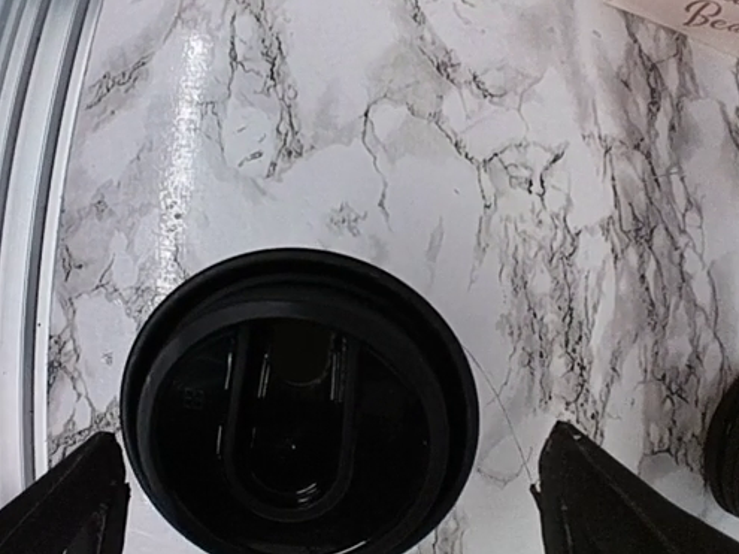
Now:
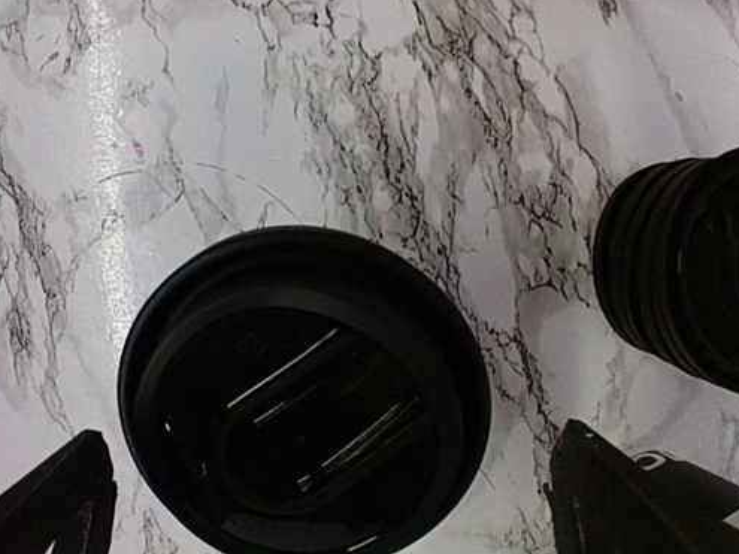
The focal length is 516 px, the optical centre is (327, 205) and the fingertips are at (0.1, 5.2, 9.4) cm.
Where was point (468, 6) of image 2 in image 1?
[654, 197]
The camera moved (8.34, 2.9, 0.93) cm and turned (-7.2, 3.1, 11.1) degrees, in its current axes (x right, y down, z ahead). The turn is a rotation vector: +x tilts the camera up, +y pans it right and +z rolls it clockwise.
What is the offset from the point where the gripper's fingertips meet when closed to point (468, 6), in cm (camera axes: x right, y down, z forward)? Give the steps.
In image 1: (654, 197)
Lens distortion: too large to triangulate
Depth ≈ 22.6 cm
Right of the camera ≈ 6.6 cm
Down from the camera ≈ -9.4 cm
From the fingertips = (right, down, depth) - fingertips = (6.6, -9.4, 22.6) - (0.1, 5.2, 9.4) = (6.5, -14.6, 13.2) cm
Would closing now pinch that exact spot? no
